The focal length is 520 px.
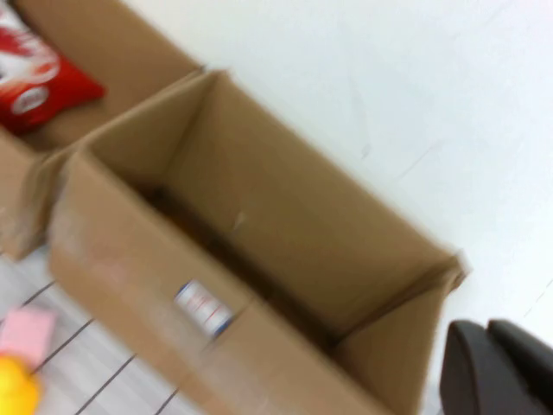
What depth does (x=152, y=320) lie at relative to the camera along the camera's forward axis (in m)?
0.400

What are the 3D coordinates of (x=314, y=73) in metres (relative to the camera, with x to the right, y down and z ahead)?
(0.037, -0.135, 0.485)

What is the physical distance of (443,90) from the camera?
43.6 centimetres

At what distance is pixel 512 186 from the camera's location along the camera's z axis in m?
0.450

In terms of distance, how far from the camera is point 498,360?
0.310 feet

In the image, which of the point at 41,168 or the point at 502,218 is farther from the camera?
the point at 502,218

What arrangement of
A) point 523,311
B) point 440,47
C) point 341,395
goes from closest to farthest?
point 341,395, point 440,47, point 523,311

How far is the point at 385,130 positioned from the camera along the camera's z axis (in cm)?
48.0

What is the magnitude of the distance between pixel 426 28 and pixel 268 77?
0.155 meters

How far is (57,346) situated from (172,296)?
14.4 cm

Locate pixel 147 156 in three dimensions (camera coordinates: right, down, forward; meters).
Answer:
(-0.112, -0.055, 0.461)

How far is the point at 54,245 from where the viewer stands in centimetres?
41.5

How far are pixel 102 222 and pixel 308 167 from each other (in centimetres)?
19.0

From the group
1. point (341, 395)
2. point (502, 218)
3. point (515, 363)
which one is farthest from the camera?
point (502, 218)

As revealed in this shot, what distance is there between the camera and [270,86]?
51.2cm

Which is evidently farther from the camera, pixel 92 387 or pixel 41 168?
pixel 92 387

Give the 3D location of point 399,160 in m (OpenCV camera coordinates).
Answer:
(0.116, -0.055, 0.487)

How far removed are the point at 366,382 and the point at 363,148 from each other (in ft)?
0.694

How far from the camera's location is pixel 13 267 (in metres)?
0.460

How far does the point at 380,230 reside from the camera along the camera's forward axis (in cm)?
46.5

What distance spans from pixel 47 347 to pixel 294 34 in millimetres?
335

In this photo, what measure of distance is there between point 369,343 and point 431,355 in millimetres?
111

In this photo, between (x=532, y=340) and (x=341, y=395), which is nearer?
(x=532, y=340)
